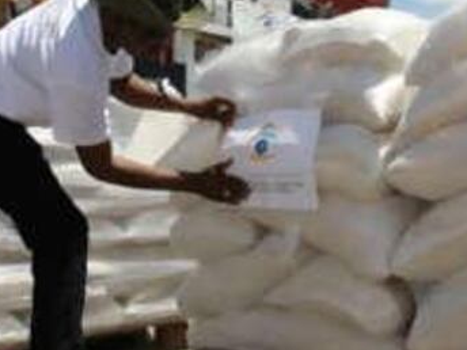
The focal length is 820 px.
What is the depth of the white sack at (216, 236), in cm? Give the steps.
Opposite edges: (169, 239), (263, 228)
Actual size ≈ 23.8 cm
Apparent size = √((263 − 169)² + (239 − 228)²) = 95 px
Depth = focal length × actual size / apparent size = 820 × 23.8 / 95 = 205.4 cm
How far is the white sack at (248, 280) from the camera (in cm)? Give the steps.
Opposite edges: (180, 308), (315, 250)
Actual size ≈ 35.8 cm
Apparent size = √((315 − 180)² + (308 − 250)²) = 147 px
Depth = focal length × actual size / apparent size = 820 × 35.8 / 147 = 199.7 cm
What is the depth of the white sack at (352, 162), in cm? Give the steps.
Opposite edges: (352, 124), (352, 198)
Actual size ≈ 16.2 cm
Apparent size = 198 − 124 = 74 px
Depth = focal length × actual size / apparent size = 820 × 16.2 / 74 = 179.5 cm
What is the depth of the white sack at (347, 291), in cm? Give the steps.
Opposite edges: (276, 285), (410, 322)
Actual size ≈ 29.4 cm
Apparent size = √((410 − 276)² + (322 − 285)²) = 139 px
Depth = focal length × actual size / apparent size = 820 × 29.4 / 139 = 173.4 cm
